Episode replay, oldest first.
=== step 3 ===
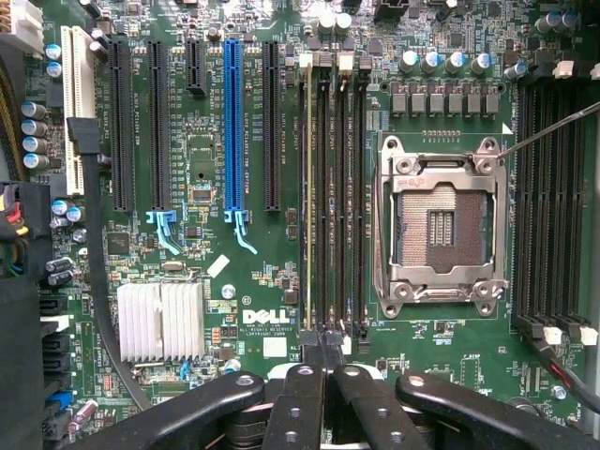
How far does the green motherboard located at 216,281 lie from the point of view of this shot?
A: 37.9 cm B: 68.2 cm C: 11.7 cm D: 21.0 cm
D: 21.0 cm
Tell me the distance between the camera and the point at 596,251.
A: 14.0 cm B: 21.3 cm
B: 21.3 cm
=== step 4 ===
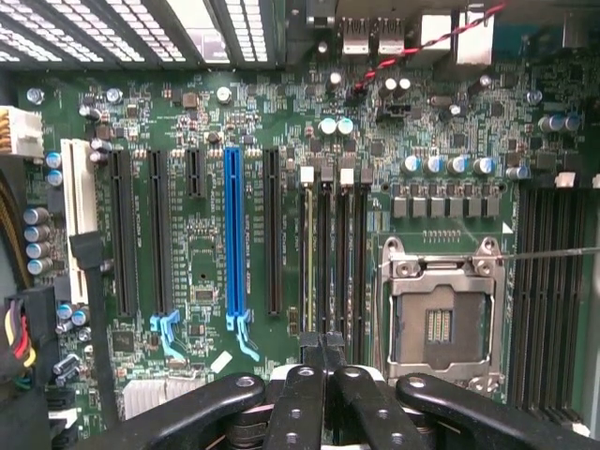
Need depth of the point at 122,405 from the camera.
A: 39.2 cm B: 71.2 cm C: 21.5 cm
C: 21.5 cm
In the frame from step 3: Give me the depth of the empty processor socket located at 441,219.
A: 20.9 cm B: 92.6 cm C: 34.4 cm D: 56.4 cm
A: 20.9 cm
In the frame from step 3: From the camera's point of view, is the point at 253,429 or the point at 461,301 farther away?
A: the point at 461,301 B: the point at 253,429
A: the point at 461,301
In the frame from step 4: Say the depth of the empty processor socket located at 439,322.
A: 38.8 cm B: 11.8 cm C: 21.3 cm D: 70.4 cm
C: 21.3 cm
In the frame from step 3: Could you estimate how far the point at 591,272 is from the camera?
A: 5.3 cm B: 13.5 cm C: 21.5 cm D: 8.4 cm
C: 21.5 cm
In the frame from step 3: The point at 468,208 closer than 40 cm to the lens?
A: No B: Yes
B: Yes
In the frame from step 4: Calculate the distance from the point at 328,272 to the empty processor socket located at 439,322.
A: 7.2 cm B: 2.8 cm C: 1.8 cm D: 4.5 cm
A: 7.2 cm
